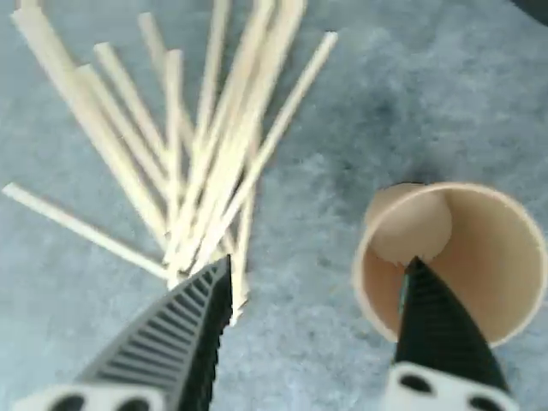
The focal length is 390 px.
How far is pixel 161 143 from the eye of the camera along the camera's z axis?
238 millimetres

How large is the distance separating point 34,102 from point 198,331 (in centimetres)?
21.4

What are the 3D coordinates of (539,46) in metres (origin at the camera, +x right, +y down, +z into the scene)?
(0.138, -0.079, 0.197)

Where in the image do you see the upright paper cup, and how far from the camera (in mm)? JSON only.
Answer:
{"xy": [479, 248], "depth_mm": 196}

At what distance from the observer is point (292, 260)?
0.244 meters

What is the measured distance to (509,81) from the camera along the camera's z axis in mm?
204

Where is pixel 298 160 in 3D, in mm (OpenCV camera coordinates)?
(19, -24, 229)

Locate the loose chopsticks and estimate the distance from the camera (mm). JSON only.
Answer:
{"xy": [215, 145], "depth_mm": 234}

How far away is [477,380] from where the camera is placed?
7.6cm

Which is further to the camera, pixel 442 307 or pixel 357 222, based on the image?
pixel 357 222

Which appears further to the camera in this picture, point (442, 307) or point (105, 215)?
point (105, 215)

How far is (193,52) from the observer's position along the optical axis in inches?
8.63

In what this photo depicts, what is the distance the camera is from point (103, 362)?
0.277 ft

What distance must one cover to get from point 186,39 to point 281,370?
0.716ft

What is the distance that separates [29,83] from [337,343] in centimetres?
25.4

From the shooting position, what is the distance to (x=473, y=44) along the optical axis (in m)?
0.201

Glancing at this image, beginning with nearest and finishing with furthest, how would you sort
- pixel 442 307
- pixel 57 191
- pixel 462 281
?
pixel 442 307 < pixel 462 281 < pixel 57 191

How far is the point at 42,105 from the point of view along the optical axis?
0.240m
